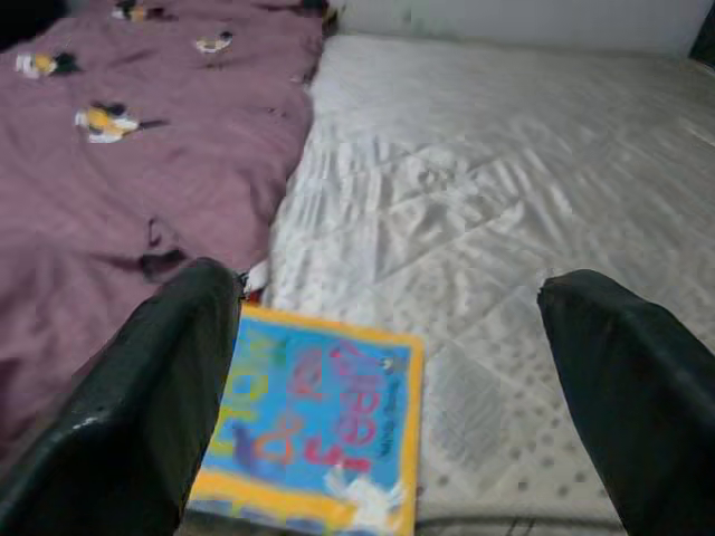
Compute the depth of the book seen at column 320, row 419 in camera coordinates. Use inches. Reply in plain English.
Answer:
Around 12.8 inches.
How long would a straight line from the book seen at column 320, row 419 to the point at column 1, row 163 be in inches? Reply in plain English.
Answer:
Close to 20.7 inches.
What distance separates the point at column 569, row 136 from the camera in inches? Reply in plain English.
Answer:
Looks like 32.0 inches.
